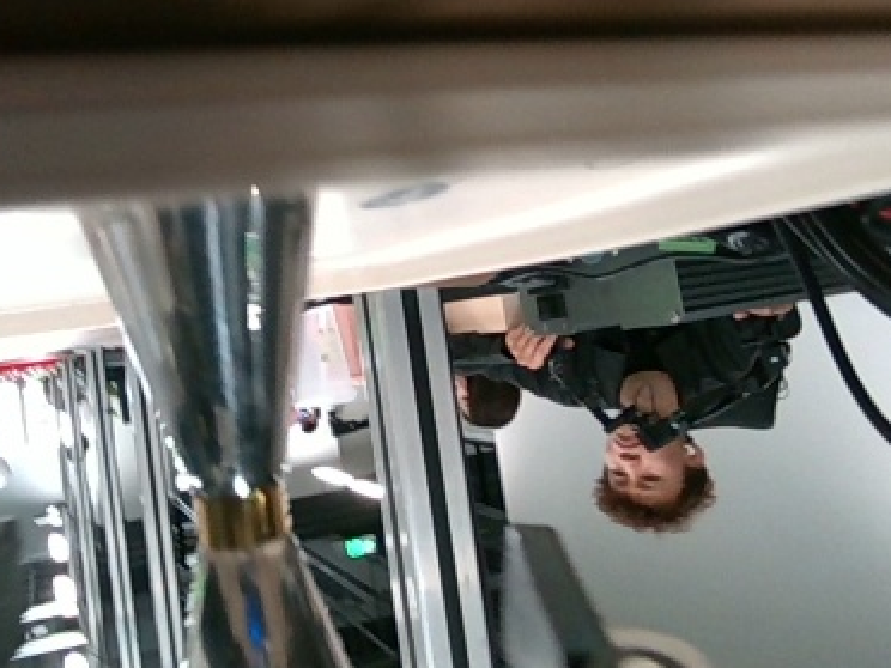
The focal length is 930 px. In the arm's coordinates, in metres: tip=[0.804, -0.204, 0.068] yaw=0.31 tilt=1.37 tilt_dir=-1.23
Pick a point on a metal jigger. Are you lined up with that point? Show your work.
Metal jigger: pixel (204, 276)
Going straight down, the gripper lands at: (211, 248)
Error right in the image ≈ 0.006 m
Error up in the image ≈ 0.067 m (as if seen from straight overhead; perspective puts the point's pixel below the landing spot)
Image right, in the arm's axes = (cos(yaw), sin(yaw)) = (cos(0.31), sin(0.31)) = (0.952, 0.305)
Image up, in the arm's axes = (-sin(yaw), cos(yaw)) = (-0.305, 0.952)
Move = error right × image right + error up × image up = 0.006 × (0.952, 0.305) + 0.067 × (-0.305, 0.952) = (-0.015, 0.066) m
New position = tip + move = (0.804, -0.204) + (-0.015, 0.066) = (0.789, -0.138) m
Distance to move = √((-0.015)² + 0.066²) = 0.068 m
Lined up (within 0.02 m)? 0.068 ≥ 0.02, so no
